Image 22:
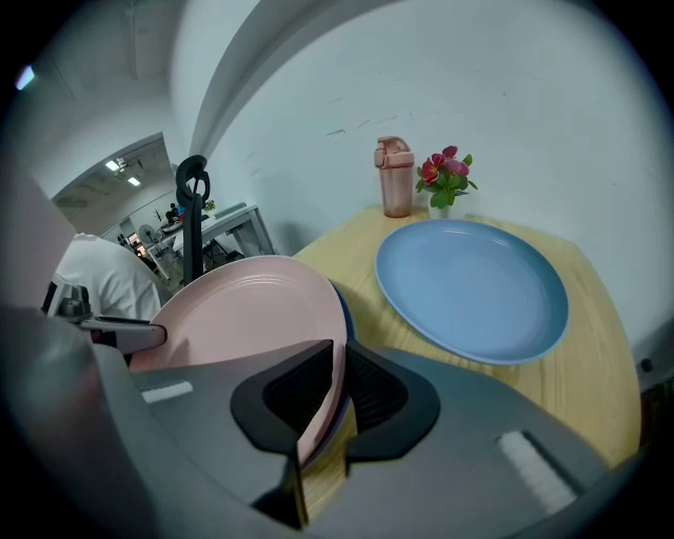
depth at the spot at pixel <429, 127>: 27.0cm
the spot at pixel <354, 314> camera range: 17.8cm
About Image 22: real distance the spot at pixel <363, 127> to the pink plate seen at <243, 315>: 51.5cm
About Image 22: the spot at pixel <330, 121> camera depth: 39.9cm
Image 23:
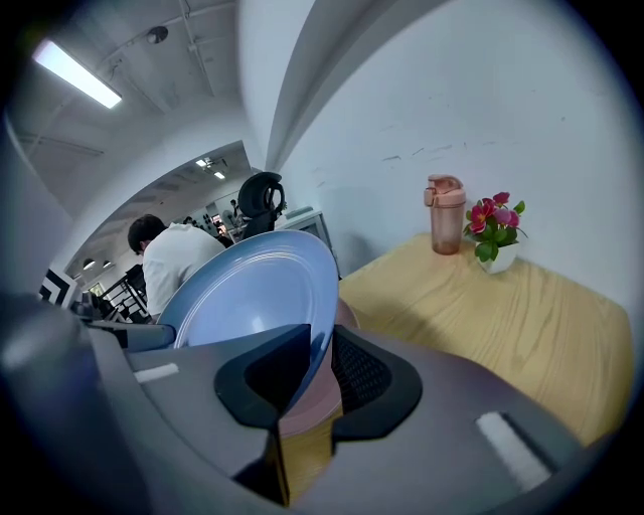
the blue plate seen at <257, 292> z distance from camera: 15.8cm
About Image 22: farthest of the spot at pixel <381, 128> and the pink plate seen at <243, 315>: the spot at pixel <381, 128>
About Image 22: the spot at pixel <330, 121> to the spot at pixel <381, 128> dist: 18.0cm
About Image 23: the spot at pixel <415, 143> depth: 32.6cm
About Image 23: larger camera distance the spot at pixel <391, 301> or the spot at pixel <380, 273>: the spot at pixel <380, 273>
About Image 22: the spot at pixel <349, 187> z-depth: 50.7cm
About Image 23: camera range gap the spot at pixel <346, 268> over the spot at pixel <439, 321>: 106.2cm
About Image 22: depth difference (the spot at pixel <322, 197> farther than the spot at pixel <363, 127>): 24.5cm
